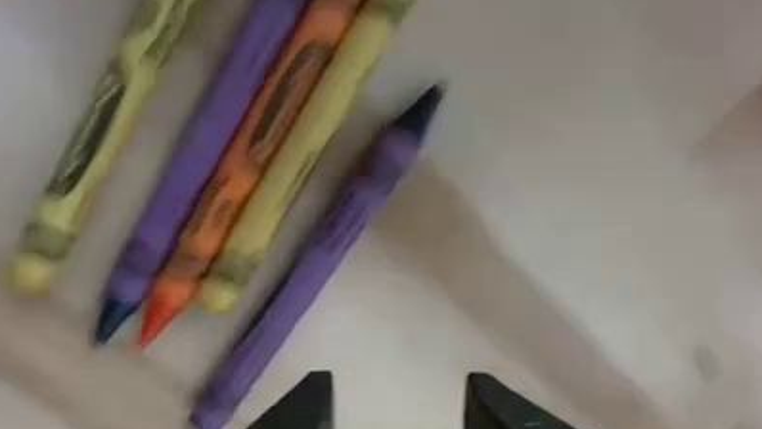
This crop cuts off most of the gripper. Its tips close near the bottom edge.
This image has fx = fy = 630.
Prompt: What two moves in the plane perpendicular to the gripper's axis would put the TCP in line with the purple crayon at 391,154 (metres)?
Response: left by 0.003 m, then up by 0.039 m

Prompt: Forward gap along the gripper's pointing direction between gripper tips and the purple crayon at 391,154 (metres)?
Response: 0.036 m

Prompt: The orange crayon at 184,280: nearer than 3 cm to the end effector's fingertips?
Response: nope

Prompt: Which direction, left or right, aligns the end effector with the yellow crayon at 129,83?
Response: left

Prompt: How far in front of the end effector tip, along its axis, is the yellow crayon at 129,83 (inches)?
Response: 1.0 in

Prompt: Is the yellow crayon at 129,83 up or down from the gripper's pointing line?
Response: up

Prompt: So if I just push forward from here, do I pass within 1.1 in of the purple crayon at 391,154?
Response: nope

